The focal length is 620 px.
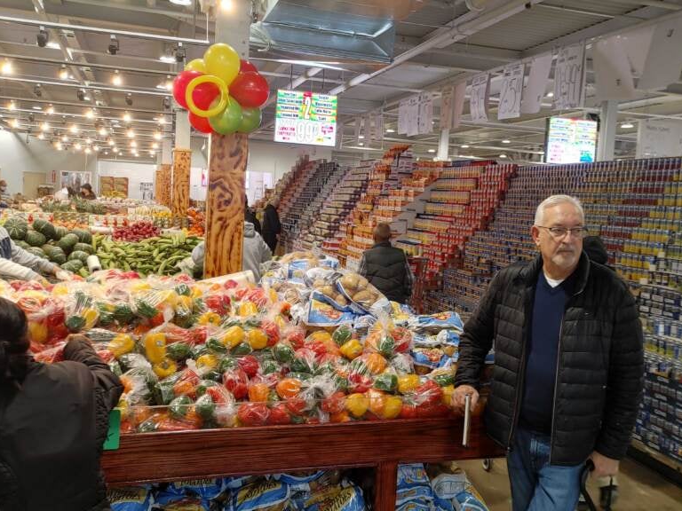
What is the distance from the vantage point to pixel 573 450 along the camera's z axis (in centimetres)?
239

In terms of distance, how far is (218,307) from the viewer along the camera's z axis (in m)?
3.31

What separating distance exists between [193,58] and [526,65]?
686cm

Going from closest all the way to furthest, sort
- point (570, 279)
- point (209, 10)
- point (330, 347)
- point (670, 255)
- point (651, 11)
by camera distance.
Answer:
1. point (570, 279)
2. point (330, 347)
3. point (670, 255)
4. point (209, 10)
5. point (651, 11)

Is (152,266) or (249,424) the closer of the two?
(249,424)

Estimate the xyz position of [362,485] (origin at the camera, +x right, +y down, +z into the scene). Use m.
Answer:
(0.10, 1.05, 2.85)

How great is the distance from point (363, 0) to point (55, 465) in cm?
330

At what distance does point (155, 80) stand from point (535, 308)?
17240 millimetres

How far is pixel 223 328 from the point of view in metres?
2.96

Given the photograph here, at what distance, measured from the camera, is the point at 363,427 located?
102 inches

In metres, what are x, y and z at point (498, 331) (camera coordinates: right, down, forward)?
(0.67, 0.32, 2.63)

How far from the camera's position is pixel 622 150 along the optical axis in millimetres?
24119

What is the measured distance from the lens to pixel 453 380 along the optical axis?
287 centimetres

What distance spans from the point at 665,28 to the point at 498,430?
6.35 m

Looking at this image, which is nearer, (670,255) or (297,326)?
(297,326)

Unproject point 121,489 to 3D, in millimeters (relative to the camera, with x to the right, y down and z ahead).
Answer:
(-891, 951, 2569)

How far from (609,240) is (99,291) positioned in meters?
4.79

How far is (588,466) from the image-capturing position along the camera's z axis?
249 centimetres

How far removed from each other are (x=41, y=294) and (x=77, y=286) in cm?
33

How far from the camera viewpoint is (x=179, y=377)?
2682 mm

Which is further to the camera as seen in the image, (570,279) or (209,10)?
(209,10)

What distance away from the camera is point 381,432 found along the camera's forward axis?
2.62 meters

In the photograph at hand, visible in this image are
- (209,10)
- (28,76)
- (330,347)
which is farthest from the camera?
(28,76)
